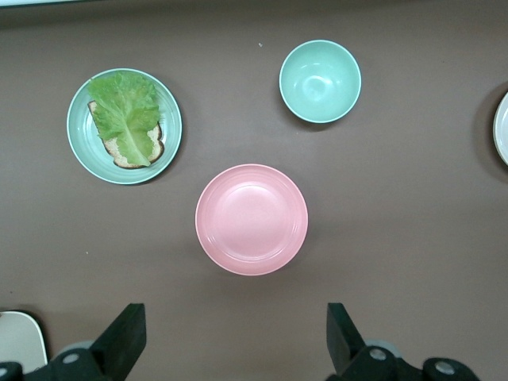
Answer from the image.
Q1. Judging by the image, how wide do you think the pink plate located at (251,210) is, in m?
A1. 0.199

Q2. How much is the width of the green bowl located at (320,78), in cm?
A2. 13.4

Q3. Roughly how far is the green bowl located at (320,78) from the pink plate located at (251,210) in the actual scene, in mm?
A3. 265

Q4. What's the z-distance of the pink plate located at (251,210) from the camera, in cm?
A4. 56.5

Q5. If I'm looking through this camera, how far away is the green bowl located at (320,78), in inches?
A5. 21.3

